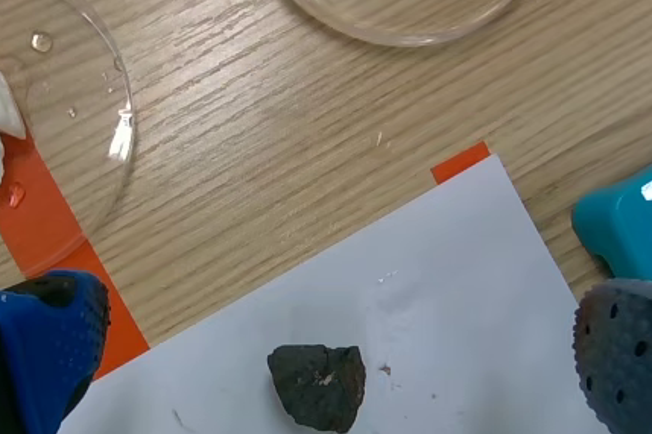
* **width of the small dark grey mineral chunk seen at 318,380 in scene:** 0.9 inches.
